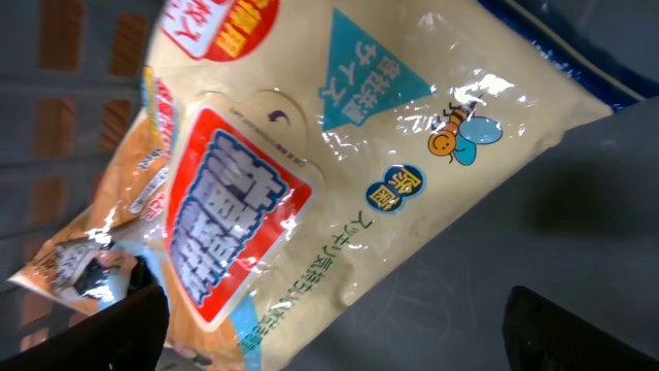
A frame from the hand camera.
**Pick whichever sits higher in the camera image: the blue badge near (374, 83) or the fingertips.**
The blue badge near (374, 83).

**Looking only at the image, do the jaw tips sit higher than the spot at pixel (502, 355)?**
Yep.

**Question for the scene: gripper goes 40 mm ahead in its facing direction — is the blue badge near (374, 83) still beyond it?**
Nope.

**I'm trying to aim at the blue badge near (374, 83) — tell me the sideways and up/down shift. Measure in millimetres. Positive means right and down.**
(13, -57)

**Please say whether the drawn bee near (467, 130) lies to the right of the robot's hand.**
Yep.

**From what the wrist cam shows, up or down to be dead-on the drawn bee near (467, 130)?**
up

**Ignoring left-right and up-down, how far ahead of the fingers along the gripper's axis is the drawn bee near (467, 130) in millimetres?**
17

